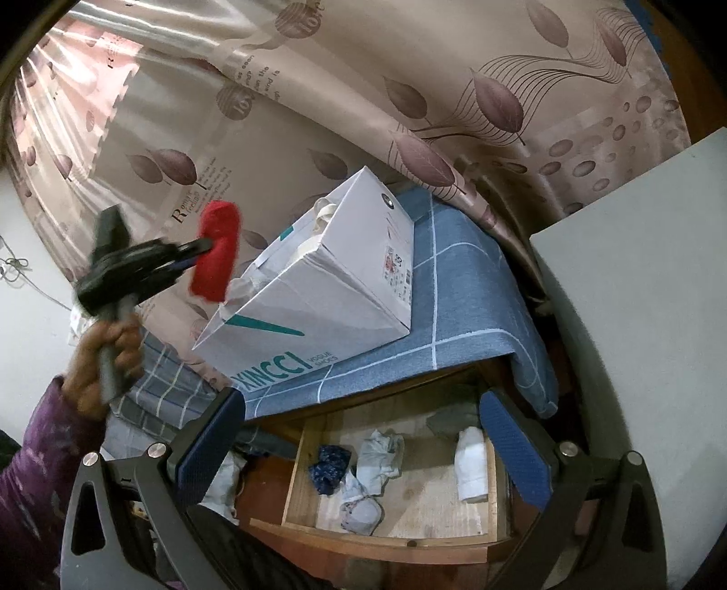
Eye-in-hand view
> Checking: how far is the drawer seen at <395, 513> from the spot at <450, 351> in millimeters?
310 millimetres.
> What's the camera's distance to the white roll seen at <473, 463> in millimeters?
272 millimetres.
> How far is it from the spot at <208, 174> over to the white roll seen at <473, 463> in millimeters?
712 millimetres.
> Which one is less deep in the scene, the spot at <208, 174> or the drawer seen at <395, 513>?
The drawer seen at <395, 513>.
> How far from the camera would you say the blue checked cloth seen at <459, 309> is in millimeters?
222 millimetres.
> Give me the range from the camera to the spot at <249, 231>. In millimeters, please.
634 millimetres.
